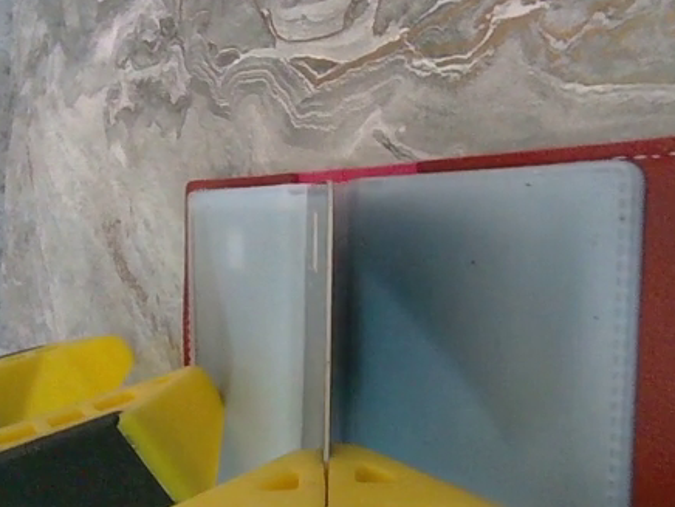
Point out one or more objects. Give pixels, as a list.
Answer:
- thin pale pocket leaf [327,329]

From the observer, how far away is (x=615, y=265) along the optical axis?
0.084m

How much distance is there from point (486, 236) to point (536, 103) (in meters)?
0.024

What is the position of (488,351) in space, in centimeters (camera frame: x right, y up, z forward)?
(2.5, -1.6, 10.0)

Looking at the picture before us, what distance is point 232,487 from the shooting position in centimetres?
7.8

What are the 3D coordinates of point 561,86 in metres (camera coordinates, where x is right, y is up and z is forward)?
(0.036, 0.027, 0.098)

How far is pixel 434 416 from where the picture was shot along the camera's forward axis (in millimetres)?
110

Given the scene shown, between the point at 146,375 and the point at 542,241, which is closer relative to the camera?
the point at 542,241

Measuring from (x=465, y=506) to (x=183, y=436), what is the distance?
0.091m

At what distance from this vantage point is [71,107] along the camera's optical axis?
35.0 centimetres

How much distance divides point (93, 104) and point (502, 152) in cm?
26.7

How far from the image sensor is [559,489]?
90 millimetres

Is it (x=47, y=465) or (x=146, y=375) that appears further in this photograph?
(x=146, y=375)

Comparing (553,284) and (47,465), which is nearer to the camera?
(553,284)

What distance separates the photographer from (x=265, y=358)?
0.146 metres

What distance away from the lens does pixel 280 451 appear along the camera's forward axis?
141 mm

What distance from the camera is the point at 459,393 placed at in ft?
0.347

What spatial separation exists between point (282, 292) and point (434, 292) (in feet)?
0.136
